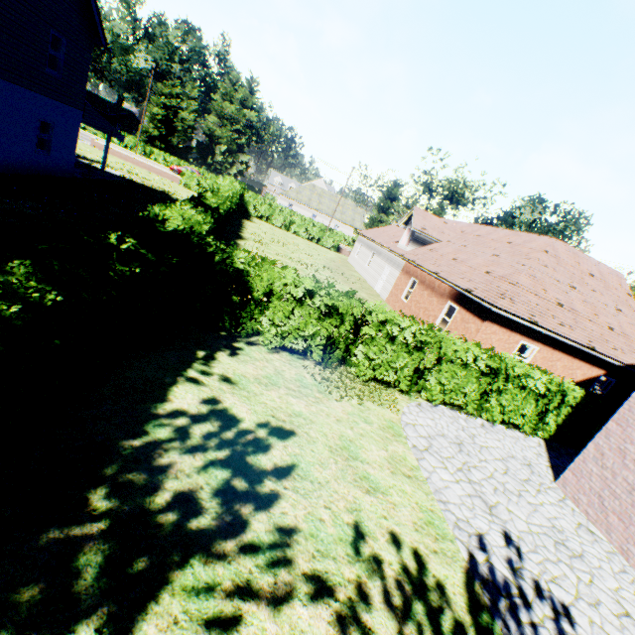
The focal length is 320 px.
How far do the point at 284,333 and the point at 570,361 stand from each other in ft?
46.1

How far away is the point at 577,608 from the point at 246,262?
364 inches

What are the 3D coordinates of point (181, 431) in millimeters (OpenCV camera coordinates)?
(-2237, 1863, 5207)

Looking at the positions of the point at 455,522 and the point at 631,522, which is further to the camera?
the point at 631,522

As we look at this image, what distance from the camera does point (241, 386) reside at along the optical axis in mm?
6969

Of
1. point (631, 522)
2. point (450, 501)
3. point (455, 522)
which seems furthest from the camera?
point (631, 522)

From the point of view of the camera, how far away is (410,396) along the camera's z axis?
9836 mm

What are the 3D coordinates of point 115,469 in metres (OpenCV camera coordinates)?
(-2.67, 2.01, 4.20)

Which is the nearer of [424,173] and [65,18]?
[65,18]

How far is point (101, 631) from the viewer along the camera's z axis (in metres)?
2.85

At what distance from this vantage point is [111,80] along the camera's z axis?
6619 centimetres

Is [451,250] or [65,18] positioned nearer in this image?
[65,18]

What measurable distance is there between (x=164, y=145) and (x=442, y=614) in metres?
72.0

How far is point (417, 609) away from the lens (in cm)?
419

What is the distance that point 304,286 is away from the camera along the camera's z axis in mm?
8328

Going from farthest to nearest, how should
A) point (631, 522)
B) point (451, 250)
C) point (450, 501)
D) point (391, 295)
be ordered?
point (391, 295) > point (451, 250) > point (631, 522) > point (450, 501)

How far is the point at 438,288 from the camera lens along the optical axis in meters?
17.7

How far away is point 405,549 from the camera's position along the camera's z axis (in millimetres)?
4949

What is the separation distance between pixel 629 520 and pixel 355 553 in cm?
717

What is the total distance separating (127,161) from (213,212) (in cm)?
3016

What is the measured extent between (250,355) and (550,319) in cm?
1332

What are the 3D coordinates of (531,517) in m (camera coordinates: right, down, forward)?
(4.74, 4.43, 7.04)

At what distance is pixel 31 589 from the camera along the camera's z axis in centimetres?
290
